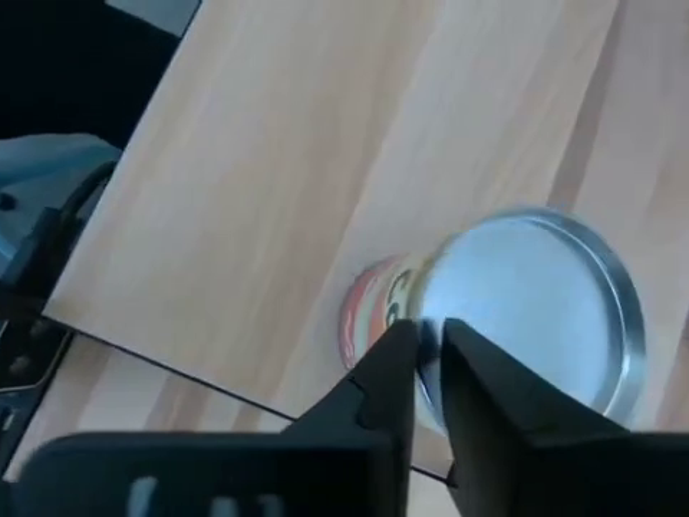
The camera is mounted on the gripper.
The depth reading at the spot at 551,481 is 5.3 centimetres.
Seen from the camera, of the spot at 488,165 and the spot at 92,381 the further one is the spot at 92,381.
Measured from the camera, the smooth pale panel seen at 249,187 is 21.5 centimetres away.
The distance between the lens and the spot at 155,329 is 20.9 centimetres.
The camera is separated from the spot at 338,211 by 21.4 centimetres.
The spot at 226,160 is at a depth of 21.6 centimetres.
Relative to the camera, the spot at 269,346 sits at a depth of 20.7 centimetres.
